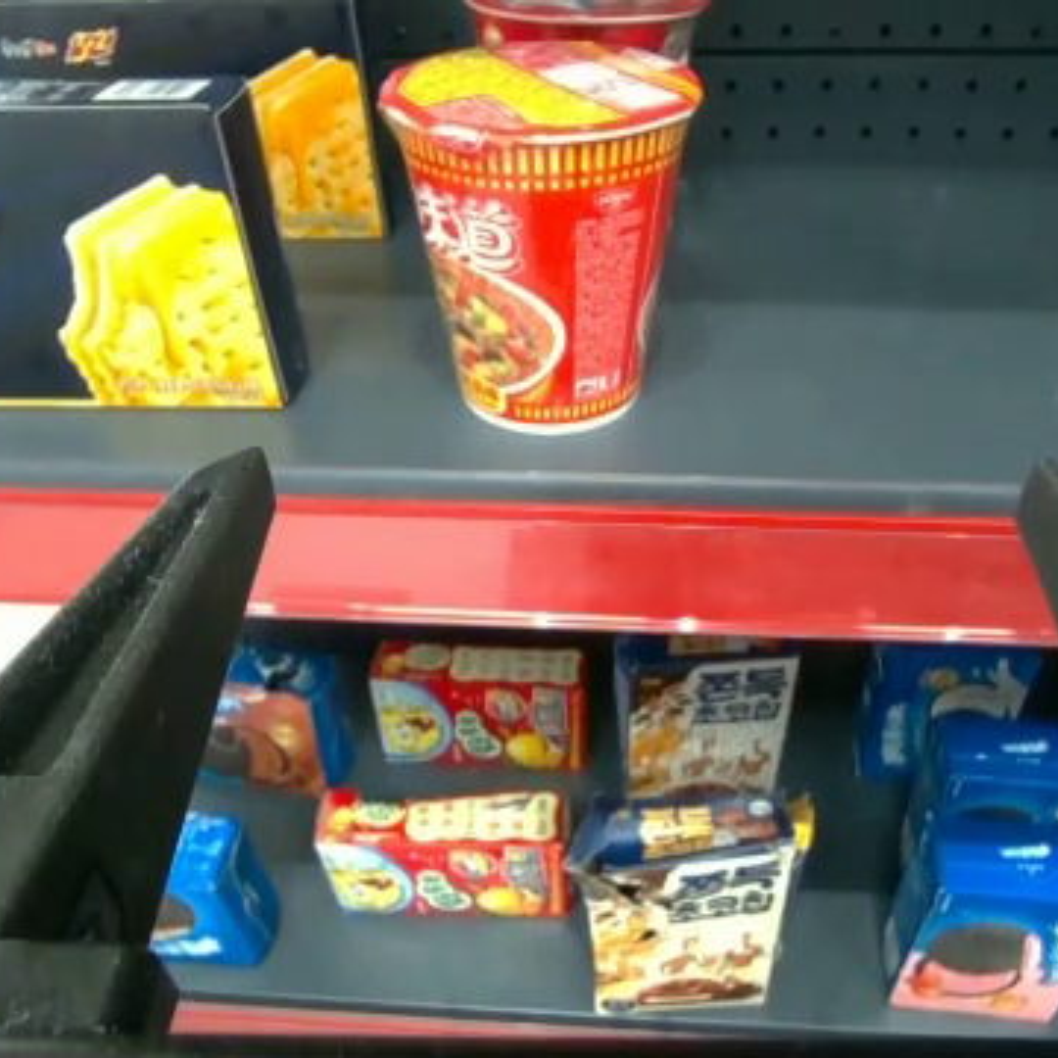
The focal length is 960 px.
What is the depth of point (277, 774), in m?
0.67
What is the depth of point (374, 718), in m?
0.71
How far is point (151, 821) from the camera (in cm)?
9.0
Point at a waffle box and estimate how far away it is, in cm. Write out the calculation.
Pixel: (24, 224)
Edges: (8, 83), (8, 404)
Span in pixels = 404 - 83 = 321 px
Real span ≈ 10.6 cm
Distance = focal length * real span / span in pixels = 960 * 10.6 / 321 = 31.7 cm
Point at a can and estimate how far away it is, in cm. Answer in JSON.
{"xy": [542, 127], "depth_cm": 25.3}
